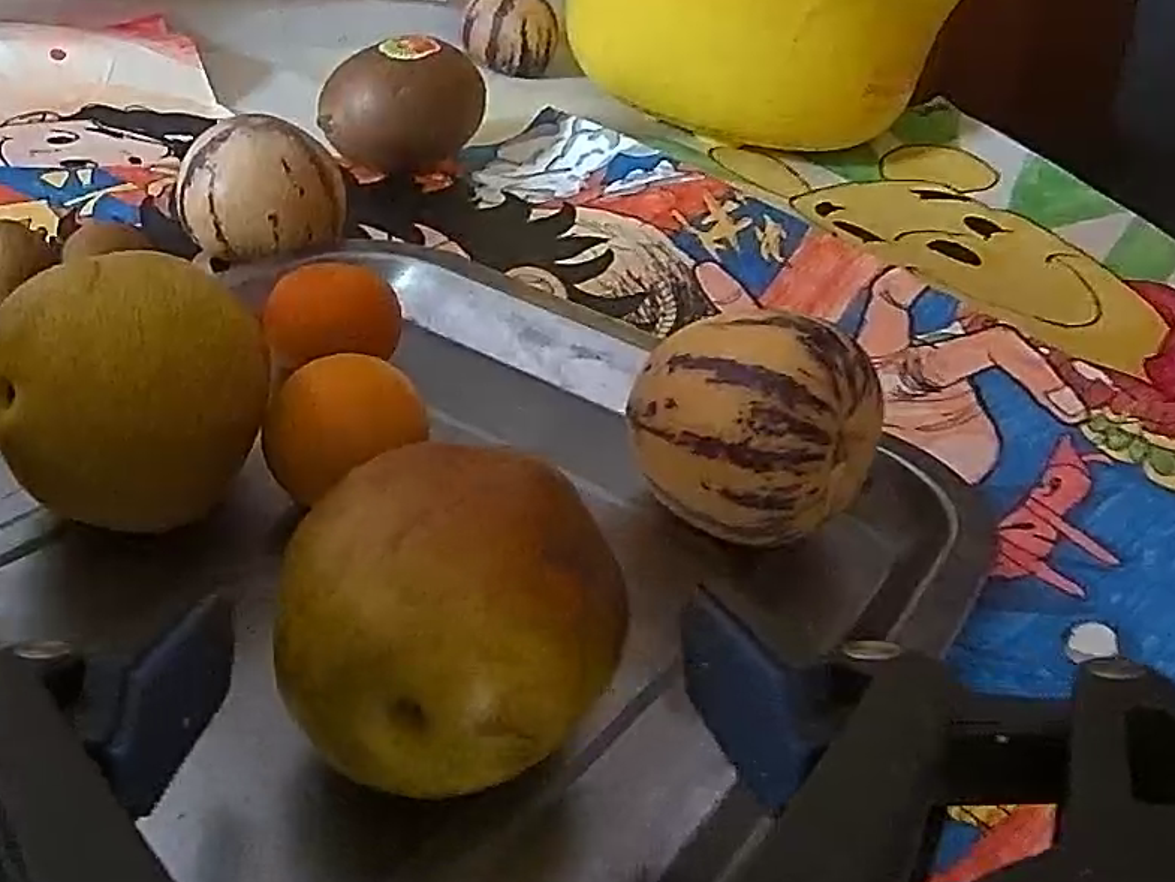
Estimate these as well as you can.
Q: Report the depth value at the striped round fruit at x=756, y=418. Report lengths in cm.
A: ~20.6 centimetres.
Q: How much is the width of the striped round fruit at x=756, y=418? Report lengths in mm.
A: ~52 millimetres.
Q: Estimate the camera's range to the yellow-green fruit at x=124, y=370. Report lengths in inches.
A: ~7.5 inches.
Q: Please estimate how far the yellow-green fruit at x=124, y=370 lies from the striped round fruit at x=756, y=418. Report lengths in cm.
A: ~11.6 centimetres.
